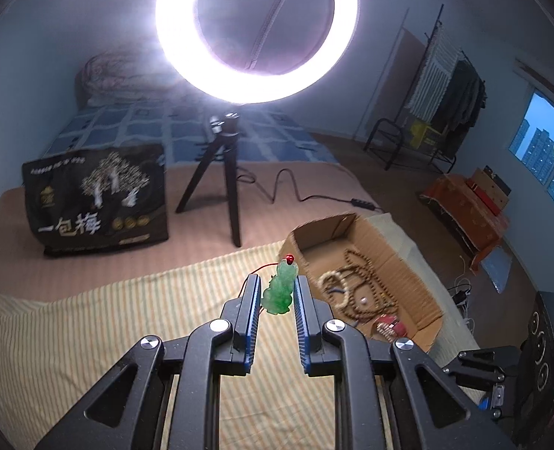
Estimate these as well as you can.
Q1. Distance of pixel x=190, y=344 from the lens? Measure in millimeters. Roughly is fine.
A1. 67 mm

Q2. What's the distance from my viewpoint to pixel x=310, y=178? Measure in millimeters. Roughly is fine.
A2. 588 mm

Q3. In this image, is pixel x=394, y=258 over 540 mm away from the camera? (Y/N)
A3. N

